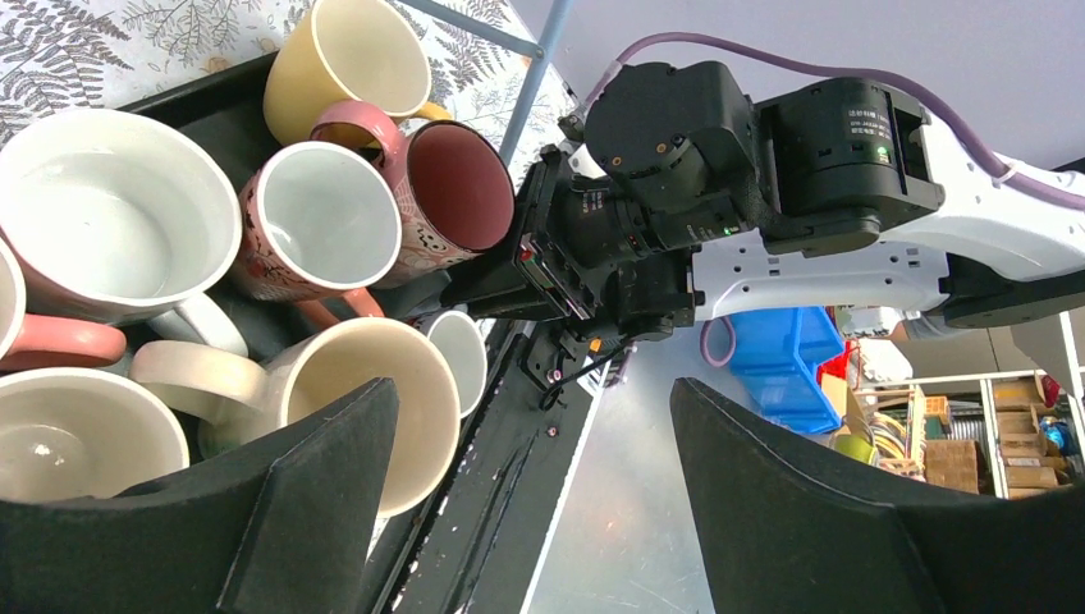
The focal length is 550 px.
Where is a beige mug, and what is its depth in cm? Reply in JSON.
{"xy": [352, 54], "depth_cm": 35.3}
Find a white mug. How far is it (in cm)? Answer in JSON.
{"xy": [449, 329], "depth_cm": 36.7}
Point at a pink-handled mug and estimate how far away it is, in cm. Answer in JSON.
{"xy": [442, 166], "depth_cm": 35.1}
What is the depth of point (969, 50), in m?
0.570
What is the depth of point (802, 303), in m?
0.462
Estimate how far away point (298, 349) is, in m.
0.239
